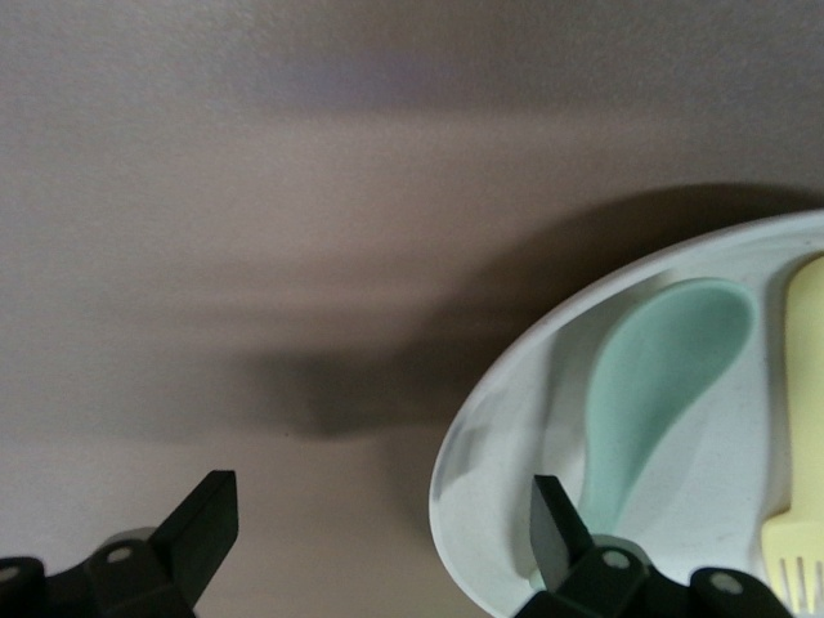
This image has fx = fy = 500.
- To back away from the plate @ (713,479), should the gripper move toward the left or right side of the image?
- left
- To find the plate @ (713,479) in a copy of this photo flipped top-to-bottom, should you look on the right or left?
- right
